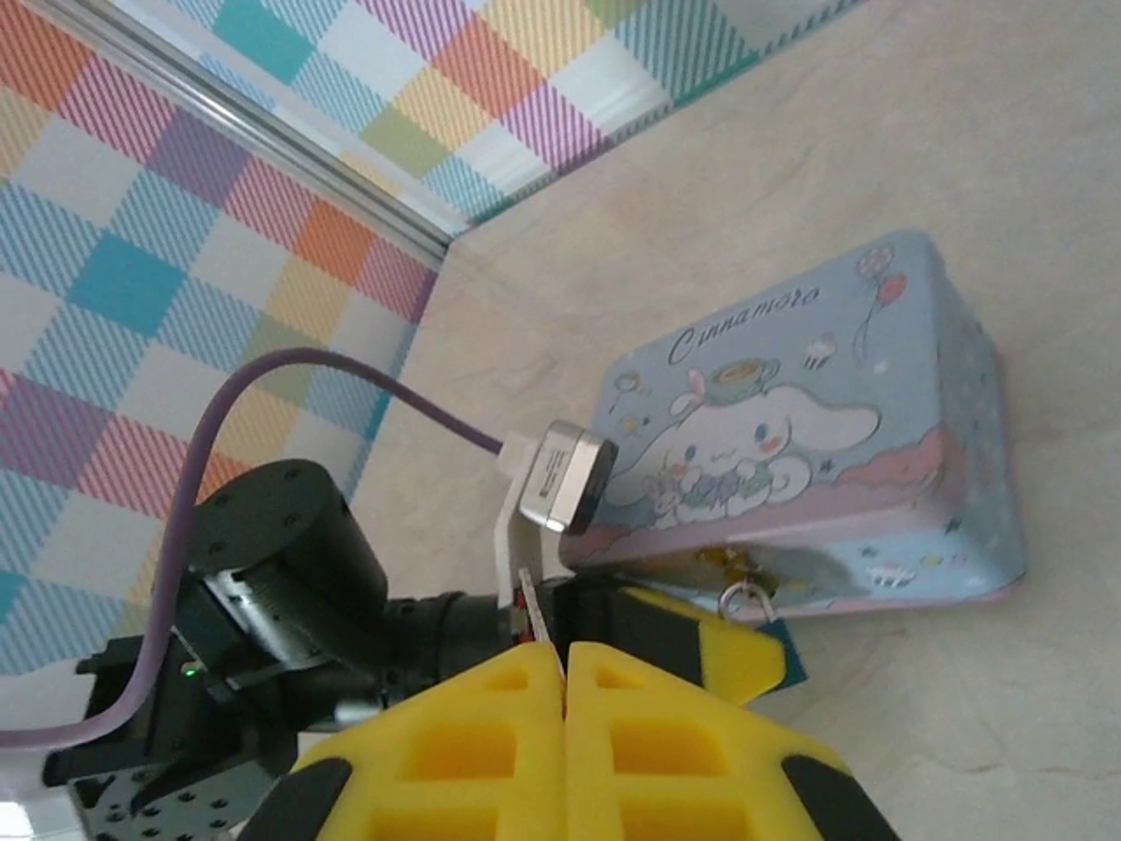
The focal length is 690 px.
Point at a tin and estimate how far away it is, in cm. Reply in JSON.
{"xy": [824, 438], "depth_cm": 24.4}
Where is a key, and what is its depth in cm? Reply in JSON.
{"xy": [536, 614], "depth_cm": 24.3}
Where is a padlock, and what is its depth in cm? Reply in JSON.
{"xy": [757, 607], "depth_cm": 26.8}
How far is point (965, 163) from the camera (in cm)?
35.4
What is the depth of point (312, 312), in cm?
85.7
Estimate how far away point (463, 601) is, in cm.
28.4
